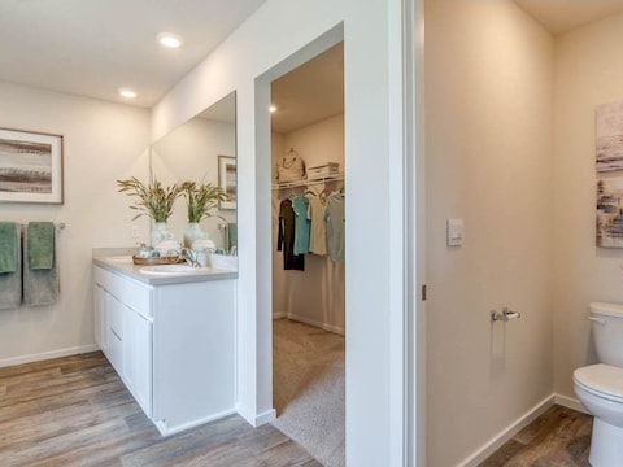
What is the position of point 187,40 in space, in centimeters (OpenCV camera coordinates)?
(-83, -128, 239)

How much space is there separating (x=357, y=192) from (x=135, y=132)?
2.92m

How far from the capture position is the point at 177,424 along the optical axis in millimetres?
2065

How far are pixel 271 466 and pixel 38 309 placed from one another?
2.60m

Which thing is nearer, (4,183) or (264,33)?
(264,33)

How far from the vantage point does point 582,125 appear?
2.43 metres

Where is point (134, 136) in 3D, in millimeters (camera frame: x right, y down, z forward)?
(-1784, -969, 3567)

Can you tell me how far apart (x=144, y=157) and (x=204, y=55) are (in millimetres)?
1476

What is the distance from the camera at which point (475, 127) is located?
1.82m

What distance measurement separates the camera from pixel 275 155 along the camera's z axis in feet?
15.4

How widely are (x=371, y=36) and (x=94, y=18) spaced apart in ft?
5.51

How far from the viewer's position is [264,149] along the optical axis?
2192 millimetres

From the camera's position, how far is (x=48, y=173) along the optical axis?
3073mm

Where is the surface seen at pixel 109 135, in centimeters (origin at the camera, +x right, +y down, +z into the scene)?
(-196, -95, 341)

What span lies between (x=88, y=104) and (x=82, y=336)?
218cm

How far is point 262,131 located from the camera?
85.8 inches

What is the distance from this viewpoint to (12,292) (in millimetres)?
2869

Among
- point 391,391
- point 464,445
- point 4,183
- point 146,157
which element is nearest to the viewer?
point 391,391

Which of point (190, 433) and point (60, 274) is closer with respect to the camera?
point (190, 433)

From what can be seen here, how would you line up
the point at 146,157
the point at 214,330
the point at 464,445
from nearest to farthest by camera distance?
the point at 464,445 < the point at 214,330 < the point at 146,157

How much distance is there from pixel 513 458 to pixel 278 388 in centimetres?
144

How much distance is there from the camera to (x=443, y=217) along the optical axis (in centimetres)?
164

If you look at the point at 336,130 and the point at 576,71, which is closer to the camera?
the point at 576,71
